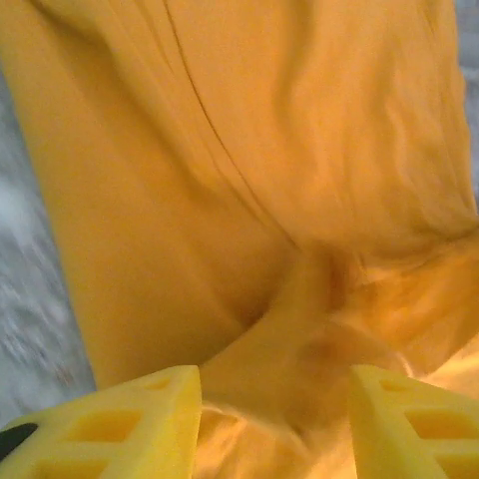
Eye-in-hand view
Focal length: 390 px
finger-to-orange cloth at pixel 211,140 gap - 0.128 metres
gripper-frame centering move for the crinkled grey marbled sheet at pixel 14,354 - Left 0.098 metres and down 0.031 metres
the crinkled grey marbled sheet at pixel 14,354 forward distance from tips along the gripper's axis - 0.044 metres
